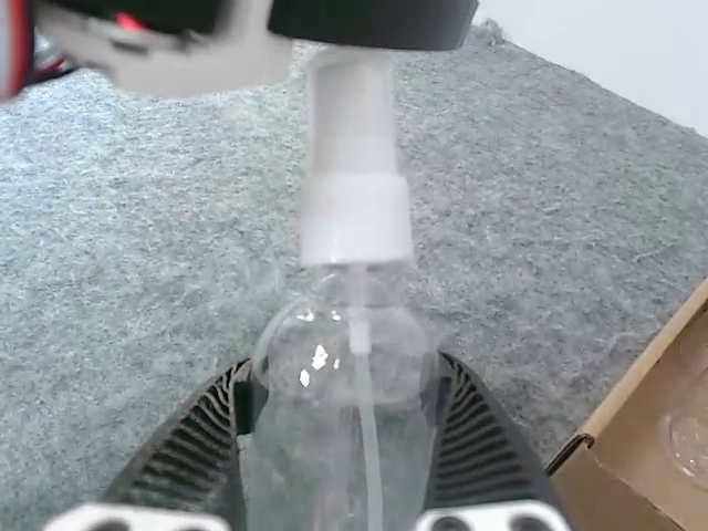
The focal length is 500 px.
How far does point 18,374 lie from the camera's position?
0.703 feet

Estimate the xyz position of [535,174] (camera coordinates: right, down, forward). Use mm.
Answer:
(115, -62, 336)

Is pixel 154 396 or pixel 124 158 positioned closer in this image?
pixel 154 396

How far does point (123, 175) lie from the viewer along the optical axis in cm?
29.4

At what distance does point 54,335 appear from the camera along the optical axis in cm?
22.6

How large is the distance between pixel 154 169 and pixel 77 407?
14.8cm

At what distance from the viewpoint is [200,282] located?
24.8 cm

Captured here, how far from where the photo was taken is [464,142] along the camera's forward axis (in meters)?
0.35

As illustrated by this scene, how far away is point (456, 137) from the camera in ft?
1.16

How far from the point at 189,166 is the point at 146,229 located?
0.06 metres

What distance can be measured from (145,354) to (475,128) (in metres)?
0.27

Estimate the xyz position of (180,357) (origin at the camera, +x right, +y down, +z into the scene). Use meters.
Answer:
(-0.082, 0.041, 0.223)

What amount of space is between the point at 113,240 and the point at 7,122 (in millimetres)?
143

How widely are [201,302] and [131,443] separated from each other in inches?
2.72

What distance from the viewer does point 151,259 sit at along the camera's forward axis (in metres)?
0.26

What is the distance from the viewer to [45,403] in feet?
0.68

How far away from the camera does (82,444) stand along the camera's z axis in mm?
198

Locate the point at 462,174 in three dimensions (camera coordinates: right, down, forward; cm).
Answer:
(6.5, -6.1, 33.0)

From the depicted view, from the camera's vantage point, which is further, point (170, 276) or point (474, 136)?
point (474, 136)
